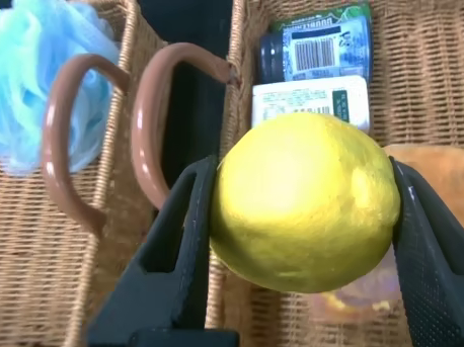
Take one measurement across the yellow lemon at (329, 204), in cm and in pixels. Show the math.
Real span ≈ 6.3 cm
Endpoints: (211, 196), (399, 209)
Span in pixels = sqrt((399 - 211)^2 + (209 - 196)^2) = 188 px
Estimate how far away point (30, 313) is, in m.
0.277
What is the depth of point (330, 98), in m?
0.220
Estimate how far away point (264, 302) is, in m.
0.231
